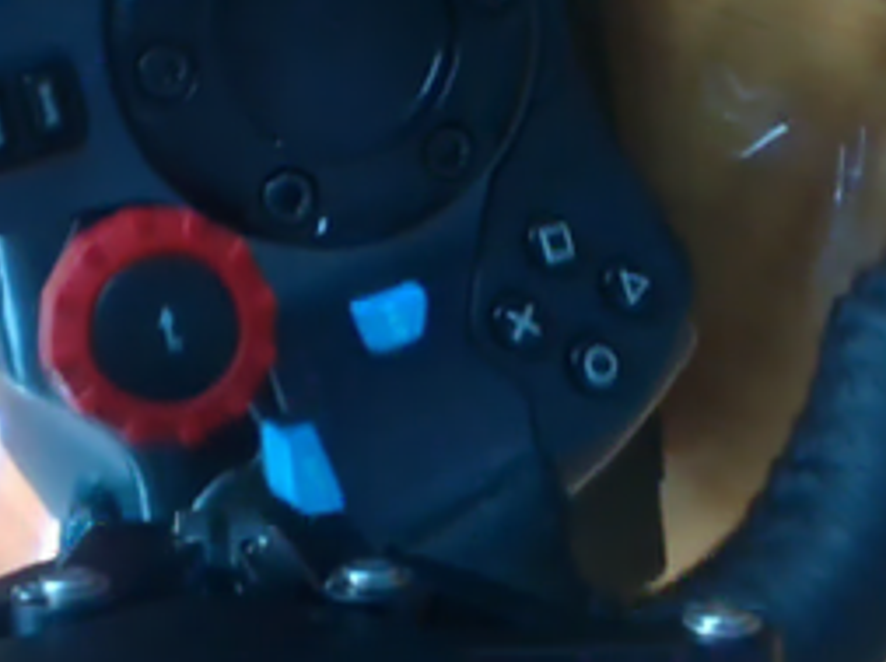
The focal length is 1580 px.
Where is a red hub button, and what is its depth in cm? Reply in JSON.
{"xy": [159, 295], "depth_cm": 22.7}
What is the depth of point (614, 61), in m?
0.39
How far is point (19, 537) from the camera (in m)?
0.53
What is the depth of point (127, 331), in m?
0.23
